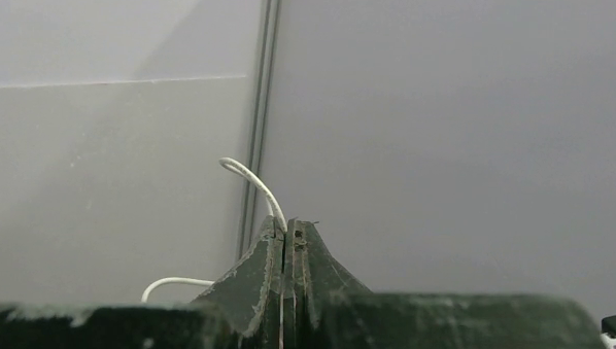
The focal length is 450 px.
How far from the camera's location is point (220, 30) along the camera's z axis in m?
0.856

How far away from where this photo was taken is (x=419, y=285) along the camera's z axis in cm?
94.1

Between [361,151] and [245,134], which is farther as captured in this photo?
[245,134]

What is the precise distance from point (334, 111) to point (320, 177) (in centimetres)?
15.3

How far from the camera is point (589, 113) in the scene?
28.44 inches

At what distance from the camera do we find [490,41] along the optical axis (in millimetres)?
772

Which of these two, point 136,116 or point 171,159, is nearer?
point 136,116

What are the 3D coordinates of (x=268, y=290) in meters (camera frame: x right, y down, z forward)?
(-0.008, 0.022, 0.084)

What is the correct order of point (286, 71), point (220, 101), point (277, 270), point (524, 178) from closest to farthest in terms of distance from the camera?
point (277, 270) → point (524, 178) → point (220, 101) → point (286, 71)

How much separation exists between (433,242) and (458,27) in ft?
1.362

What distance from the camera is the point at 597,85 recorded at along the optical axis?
0.709 m

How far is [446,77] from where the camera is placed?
0.821m

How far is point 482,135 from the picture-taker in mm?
812

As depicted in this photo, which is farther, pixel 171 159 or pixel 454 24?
pixel 171 159

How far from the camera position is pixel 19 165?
59.8 cm

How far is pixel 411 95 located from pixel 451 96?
76mm

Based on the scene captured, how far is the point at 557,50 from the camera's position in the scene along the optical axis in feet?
2.382

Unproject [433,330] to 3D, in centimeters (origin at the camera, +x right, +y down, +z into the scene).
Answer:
(0.9, 1.2, 3.3)

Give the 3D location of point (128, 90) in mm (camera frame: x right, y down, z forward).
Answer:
(-292, -137, 714)

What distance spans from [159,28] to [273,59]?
31.9 centimetres

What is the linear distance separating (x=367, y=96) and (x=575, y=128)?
372 millimetres

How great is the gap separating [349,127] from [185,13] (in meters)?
0.392

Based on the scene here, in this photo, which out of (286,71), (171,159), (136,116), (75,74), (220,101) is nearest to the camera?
(75,74)
